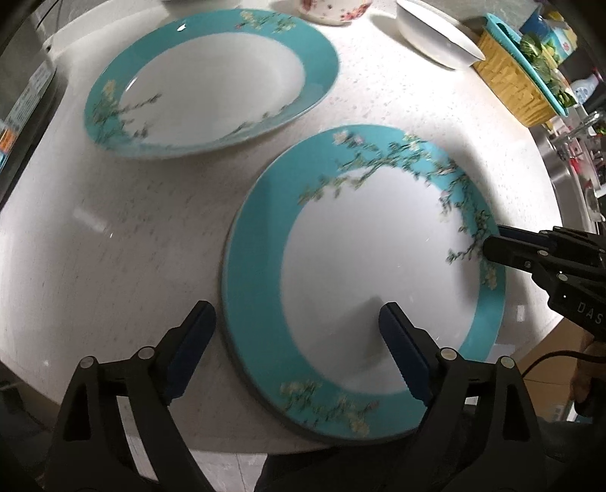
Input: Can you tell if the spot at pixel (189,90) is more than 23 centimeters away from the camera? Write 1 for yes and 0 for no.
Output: 0
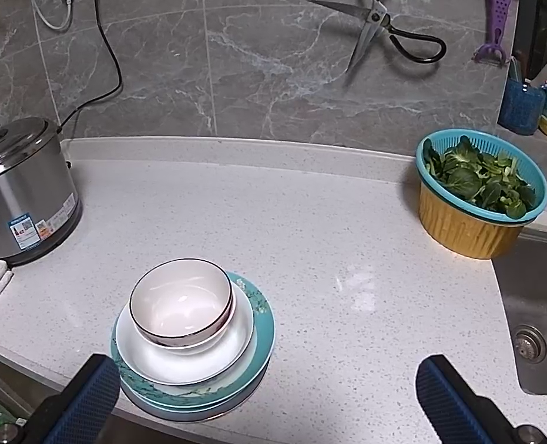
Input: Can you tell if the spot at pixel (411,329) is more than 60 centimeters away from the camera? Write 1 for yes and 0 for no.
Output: 0
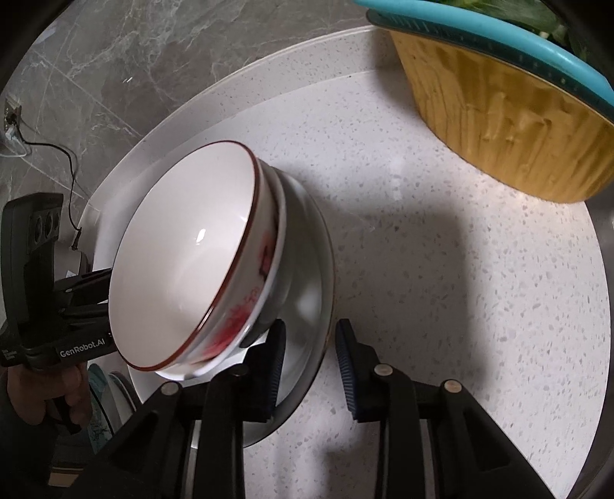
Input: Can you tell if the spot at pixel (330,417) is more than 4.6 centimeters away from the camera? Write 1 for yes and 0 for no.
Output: 1
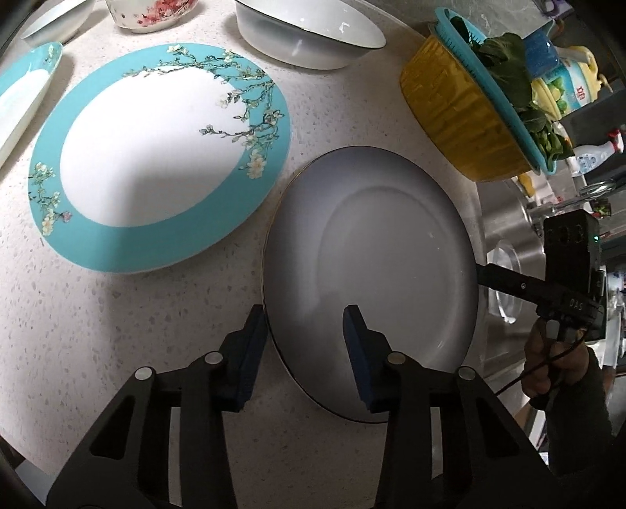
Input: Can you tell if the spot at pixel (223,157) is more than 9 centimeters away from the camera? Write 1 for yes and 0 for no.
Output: 1
